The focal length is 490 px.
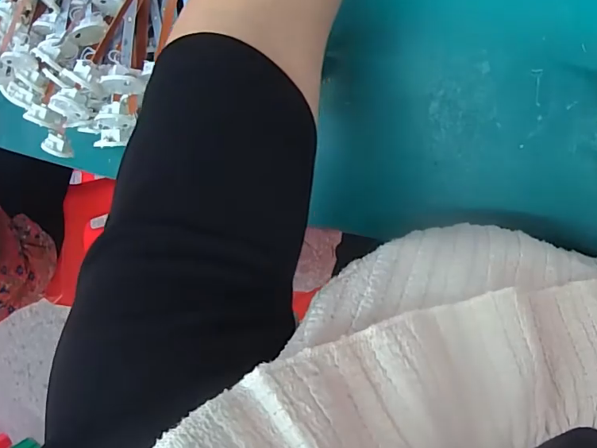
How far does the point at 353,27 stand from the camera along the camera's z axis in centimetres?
37.8

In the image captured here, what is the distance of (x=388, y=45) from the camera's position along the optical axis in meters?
0.363

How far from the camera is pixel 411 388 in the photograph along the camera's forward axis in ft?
0.546

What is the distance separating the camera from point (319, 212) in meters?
0.438

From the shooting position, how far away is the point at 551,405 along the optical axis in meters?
0.187

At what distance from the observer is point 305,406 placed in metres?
0.147

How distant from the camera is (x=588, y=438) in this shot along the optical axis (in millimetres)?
174

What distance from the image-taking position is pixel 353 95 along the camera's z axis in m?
0.390

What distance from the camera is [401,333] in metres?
0.181
